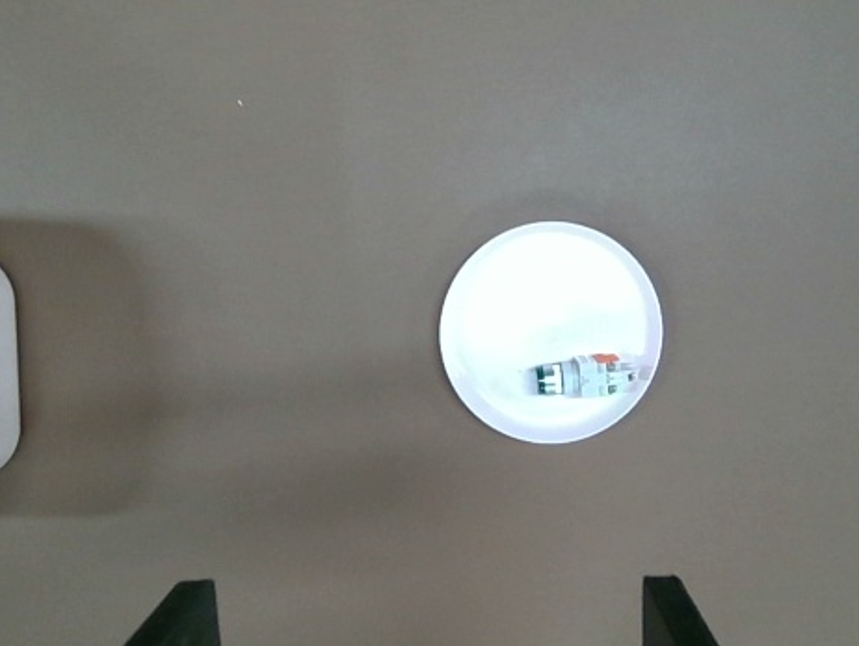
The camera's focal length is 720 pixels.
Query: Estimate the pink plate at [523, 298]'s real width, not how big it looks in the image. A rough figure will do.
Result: 19 cm
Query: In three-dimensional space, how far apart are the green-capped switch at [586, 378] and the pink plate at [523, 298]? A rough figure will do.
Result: 9 cm
